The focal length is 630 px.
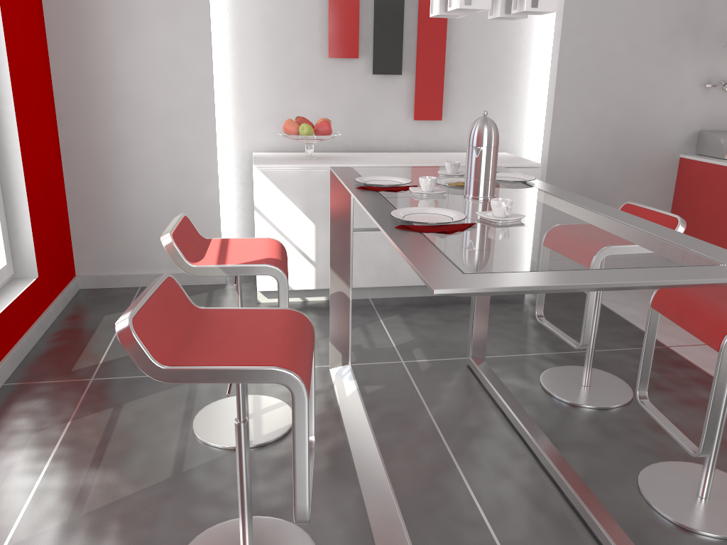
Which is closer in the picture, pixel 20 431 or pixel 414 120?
pixel 20 431

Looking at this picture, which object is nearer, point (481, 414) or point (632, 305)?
point (481, 414)

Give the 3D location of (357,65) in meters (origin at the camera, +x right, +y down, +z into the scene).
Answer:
(-0.04, -1.41, 4.28)

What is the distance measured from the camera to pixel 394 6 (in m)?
4.15

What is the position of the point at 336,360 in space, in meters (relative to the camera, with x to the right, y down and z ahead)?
(-0.13, 0.43, 3.06)

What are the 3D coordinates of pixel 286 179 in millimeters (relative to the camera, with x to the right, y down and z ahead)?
(-458, -555, 3745)

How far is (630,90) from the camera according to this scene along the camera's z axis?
14.5ft

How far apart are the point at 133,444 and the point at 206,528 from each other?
24.1 inches

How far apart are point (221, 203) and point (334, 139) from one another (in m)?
0.91

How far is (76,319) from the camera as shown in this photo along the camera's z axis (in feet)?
12.0

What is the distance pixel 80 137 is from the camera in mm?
3927

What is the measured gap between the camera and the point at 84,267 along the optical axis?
4167 millimetres

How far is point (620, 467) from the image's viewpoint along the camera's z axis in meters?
2.37

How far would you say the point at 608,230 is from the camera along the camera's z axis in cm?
170

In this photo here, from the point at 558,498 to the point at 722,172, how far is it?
3056 millimetres

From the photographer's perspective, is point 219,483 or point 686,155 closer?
point 219,483

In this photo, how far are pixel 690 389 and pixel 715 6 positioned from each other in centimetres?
290

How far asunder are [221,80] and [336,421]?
256cm

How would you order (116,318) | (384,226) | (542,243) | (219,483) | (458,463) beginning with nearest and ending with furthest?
(542,243), (384,226), (219,483), (458,463), (116,318)

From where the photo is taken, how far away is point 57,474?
7.42 feet

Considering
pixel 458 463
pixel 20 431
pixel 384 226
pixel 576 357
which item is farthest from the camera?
pixel 576 357

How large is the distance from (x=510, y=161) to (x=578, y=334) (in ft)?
3.94

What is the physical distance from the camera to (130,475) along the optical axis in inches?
89.2
